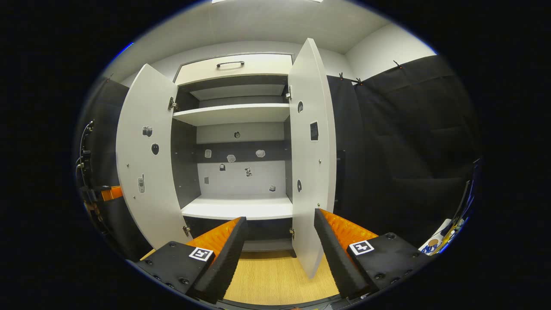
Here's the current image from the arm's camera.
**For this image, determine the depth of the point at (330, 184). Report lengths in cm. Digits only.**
19.8

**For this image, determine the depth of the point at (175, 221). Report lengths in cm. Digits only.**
36.9

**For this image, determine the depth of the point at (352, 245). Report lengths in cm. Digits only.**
6.4

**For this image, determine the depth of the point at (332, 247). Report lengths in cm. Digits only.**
7.4

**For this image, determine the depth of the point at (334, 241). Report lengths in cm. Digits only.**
7.9

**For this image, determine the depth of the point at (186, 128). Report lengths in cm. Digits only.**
51.9

